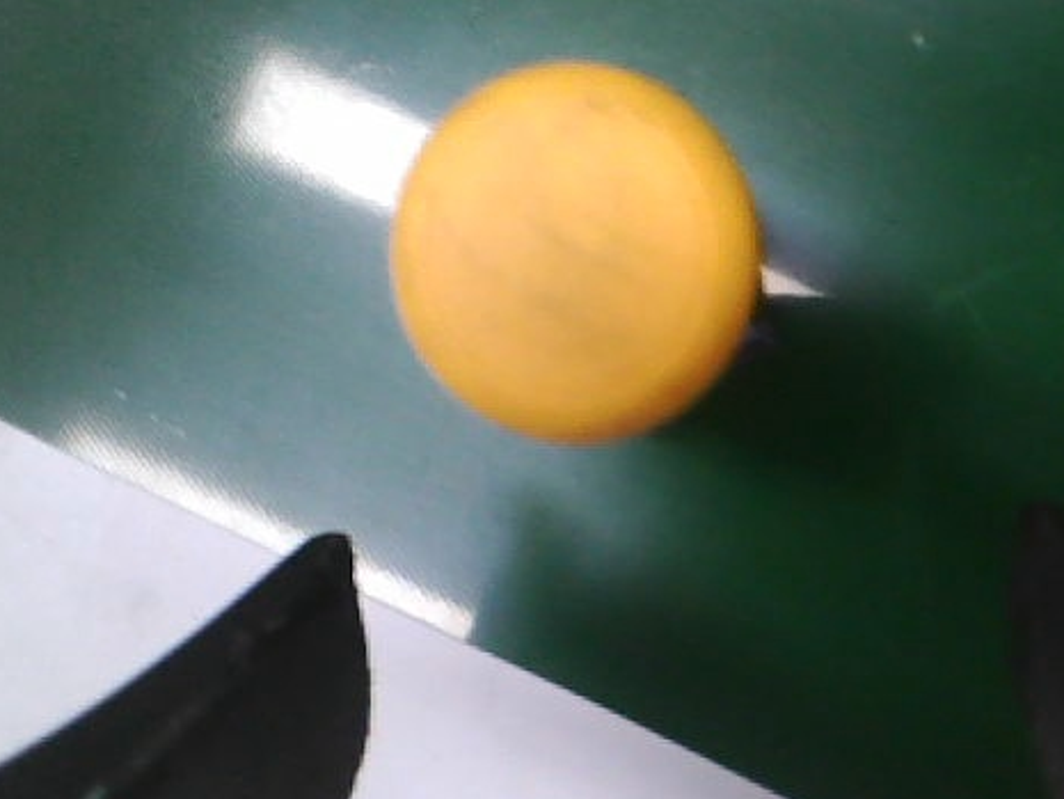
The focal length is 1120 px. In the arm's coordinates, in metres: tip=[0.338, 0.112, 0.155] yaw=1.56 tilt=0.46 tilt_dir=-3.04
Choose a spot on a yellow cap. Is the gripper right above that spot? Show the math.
Yellow cap: pixel (577, 252)
Spot straight below the gripper: (723, 537)
Gap right in the picture ≈ -0.009 m
Gap up in the picture ≈ 0.034 m
Picture right, in the arm's axes = (cos(yaw), sin(yaw)) = (cos(1.56), sin(1.56)) = (0.011, 1.000)
Picture up, in the arm's axes = (-sin(yaw), cos(yaw)) = (-1.000, 0.011)
Move = gap right × picture right + gap up × picture up = -0.009 × (0.011, 1.000) + 0.034 × (-1.000, 0.011) = (-0.034, -0.009) m
New position = tip + move = (0.338, 0.112) + (-0.034, -0.009) = (0.304, 0.103) m
Distance to move = √((-0.034)² + (-0.009)²) = 0.035 m
Lined up (within 0.02 m)? 0.035 ≥ 0.02, so no
